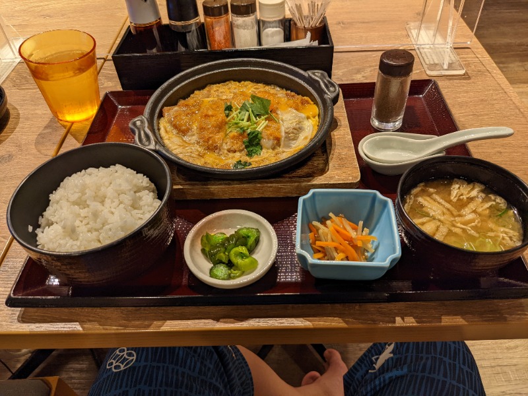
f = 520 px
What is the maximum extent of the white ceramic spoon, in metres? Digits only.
0.147

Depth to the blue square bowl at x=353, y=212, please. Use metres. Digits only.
0.457

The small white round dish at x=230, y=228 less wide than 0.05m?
Nope.

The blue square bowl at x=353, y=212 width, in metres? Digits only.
0.090

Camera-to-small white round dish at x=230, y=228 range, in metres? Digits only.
0.462

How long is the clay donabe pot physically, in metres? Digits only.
0.221

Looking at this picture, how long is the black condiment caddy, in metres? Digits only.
0.246

